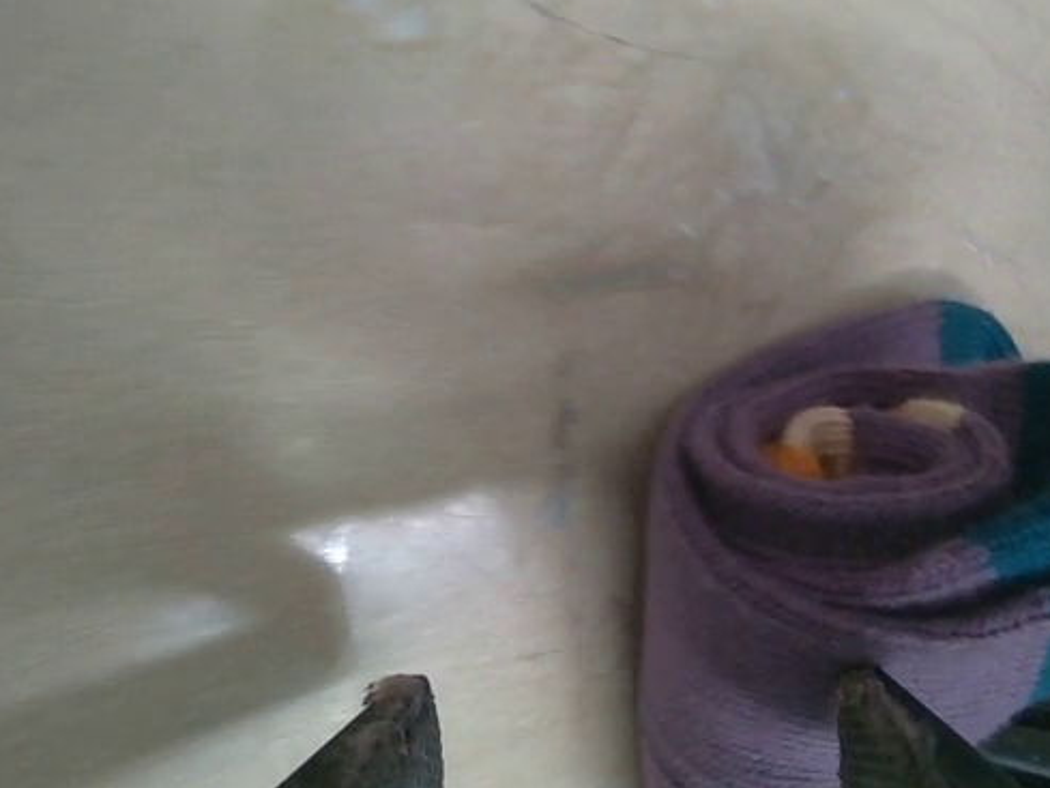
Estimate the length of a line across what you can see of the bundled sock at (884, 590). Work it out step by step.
True span ≈ 5.9 cm
Endpoints: (698, 396), (1007, 718)
Span in pixels = √((1007 - 698)² + (718 - 396)²) = 446 px
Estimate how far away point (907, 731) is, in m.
0.075
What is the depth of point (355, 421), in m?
0.094
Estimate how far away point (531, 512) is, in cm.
11.4
